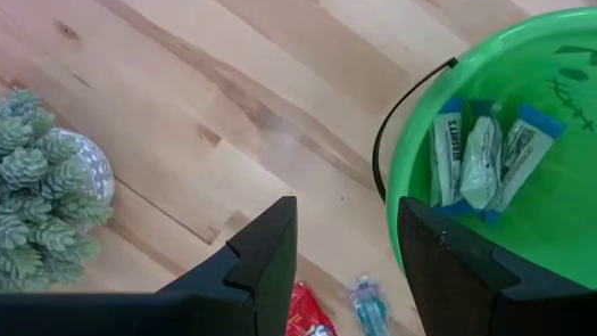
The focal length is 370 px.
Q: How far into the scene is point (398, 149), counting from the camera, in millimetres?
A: around 167 mm
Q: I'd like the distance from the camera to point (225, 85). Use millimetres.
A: around 304 mm
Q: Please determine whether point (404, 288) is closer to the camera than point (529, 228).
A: no
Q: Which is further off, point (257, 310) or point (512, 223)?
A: point (512, 223)
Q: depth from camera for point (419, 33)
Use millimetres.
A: around 275 mm
